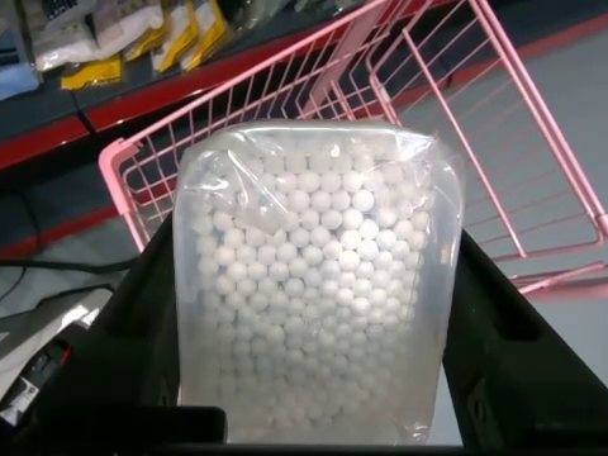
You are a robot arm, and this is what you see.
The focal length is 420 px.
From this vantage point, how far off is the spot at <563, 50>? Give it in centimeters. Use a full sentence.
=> In camera coordinates, the spot at <563, 50> has a depth of 141.1 cm.
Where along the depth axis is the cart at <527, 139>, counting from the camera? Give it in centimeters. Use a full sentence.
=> The cart at <527, 139> sits 137.8 cm from the camera.
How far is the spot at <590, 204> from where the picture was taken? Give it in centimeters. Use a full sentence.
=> The estimated depth of the spot at <590, 204> from the camera is 49.0 cm.
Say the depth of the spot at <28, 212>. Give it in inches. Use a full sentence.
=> The camera is separated from the spot at <28, 212> by 40.3 in.
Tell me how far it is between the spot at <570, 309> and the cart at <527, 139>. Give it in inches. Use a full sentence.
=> The distance from the spot at <570, 309> to the cart at <527, 139> is 21.1 in.
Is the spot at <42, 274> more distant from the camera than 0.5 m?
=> yes
